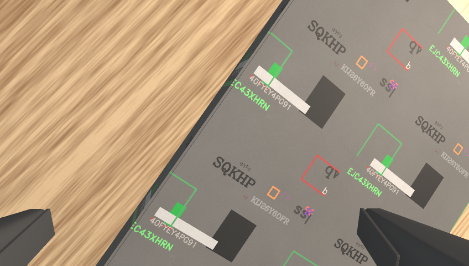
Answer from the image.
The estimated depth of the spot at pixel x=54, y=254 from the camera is 14 centimetres.
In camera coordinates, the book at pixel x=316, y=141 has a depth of 14 centimetres.
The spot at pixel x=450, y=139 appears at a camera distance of 15 centimetres.
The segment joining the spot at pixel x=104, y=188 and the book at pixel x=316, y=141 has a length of 10 centimetres.
